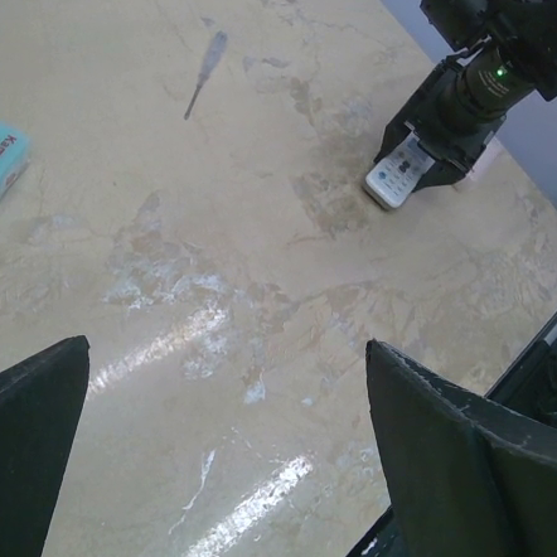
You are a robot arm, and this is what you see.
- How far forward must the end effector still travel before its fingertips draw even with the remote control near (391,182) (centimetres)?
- 35.4 cm.
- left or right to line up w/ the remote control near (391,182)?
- Right.
